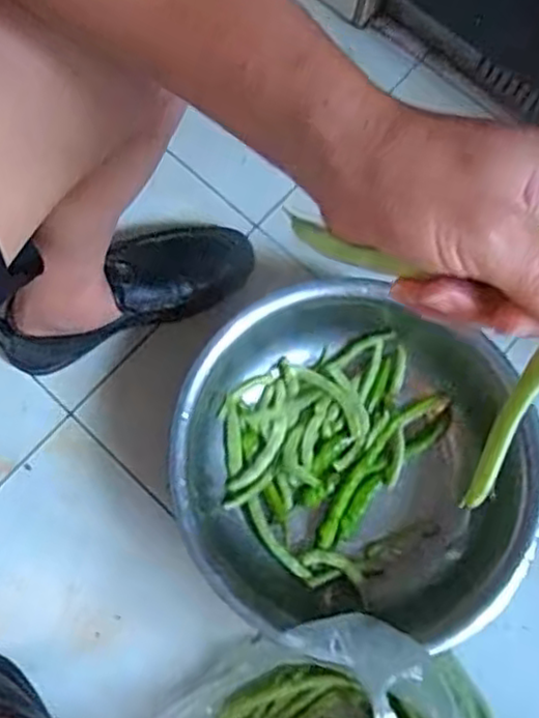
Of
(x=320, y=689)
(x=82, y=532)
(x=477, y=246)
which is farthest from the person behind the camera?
(x=82, y=532)

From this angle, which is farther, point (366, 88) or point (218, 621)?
point (218, 621)

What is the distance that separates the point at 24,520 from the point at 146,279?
290 millimetres

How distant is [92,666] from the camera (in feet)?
2.350

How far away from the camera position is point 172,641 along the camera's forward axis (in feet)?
2.374

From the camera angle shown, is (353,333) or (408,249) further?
(353,333)

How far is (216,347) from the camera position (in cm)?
68.1

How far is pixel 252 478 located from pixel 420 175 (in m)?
0.518

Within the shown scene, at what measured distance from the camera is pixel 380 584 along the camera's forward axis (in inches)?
29.05

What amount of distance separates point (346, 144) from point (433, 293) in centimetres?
7.2

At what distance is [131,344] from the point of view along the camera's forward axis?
76.9 cm

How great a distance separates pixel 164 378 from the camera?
771mm

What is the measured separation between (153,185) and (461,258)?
618 mm

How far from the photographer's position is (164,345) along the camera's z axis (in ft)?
2.529

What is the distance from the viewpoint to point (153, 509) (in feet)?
2.485

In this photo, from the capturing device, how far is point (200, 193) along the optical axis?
32.86 inches

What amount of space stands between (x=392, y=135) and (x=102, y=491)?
57.8 cm

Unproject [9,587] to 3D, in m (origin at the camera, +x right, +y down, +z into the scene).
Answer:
(-0.270, 0.236, 0.733)

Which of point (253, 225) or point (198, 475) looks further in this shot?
point (253, 225)

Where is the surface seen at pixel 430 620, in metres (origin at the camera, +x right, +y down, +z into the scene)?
(0.142, 0.233, 0.670)

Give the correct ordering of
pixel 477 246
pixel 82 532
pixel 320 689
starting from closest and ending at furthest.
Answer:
pixel 477 246 → pixel 320 689 → pixel 82 532

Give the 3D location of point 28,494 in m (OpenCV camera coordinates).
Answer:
(-0.259, 0.145, 0.755)

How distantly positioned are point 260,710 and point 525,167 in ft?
1.911
